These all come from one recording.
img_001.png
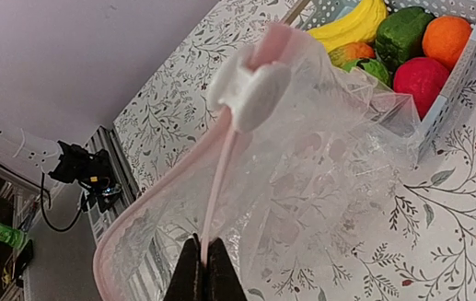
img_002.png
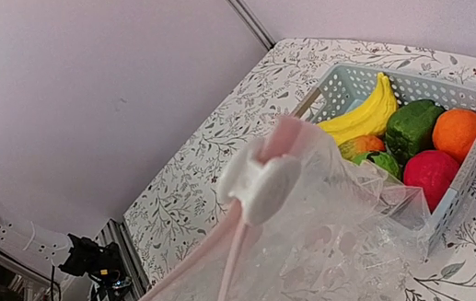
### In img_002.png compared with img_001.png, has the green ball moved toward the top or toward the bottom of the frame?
toward the bottom

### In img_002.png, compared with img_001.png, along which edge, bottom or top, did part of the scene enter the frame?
top

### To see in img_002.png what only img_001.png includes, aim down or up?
down

